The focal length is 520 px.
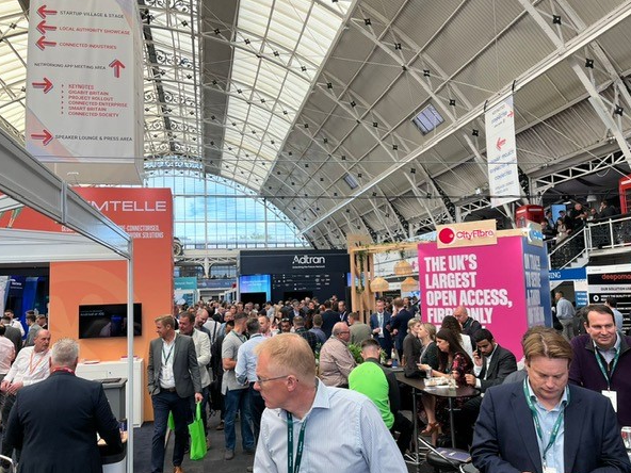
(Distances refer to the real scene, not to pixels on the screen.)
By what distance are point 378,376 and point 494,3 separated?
1068 centimetres

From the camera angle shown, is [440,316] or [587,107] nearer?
[440,316]

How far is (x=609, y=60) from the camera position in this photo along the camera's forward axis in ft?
36.9

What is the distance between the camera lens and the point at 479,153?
15319mm

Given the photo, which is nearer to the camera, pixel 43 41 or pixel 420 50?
pixel 43 41

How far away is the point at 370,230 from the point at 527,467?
26.8 metres

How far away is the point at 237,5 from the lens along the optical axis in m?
16.2

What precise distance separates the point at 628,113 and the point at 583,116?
1316 millimetres

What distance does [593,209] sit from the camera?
16.5 meters

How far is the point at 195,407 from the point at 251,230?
33.2 metres

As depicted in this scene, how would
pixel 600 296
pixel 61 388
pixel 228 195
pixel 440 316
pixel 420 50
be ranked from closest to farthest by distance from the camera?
1. pixel 61 388
2. pixel 440 316
3. pixel 600 296
4. pixel 420 50
5. pixel 228 195

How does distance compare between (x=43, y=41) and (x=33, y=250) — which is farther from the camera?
(x=43, y=41)

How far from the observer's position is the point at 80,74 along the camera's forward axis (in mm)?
5497

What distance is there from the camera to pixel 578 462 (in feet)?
6.09

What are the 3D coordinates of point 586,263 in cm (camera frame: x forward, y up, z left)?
(1413, -73, -733)

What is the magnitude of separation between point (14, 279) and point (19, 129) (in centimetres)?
1078

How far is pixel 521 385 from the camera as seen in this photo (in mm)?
2024

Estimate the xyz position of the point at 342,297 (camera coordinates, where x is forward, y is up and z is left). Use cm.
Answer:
(1993, -234, -104)

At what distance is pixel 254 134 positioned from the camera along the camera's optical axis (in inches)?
1143

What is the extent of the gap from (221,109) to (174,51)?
226 inches

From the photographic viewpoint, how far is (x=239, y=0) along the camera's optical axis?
16.1m

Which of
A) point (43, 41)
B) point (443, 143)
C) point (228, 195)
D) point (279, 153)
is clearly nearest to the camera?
point (43, 41)

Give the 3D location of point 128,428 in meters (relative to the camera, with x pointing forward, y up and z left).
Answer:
(3.89, -1.44, 1.40)
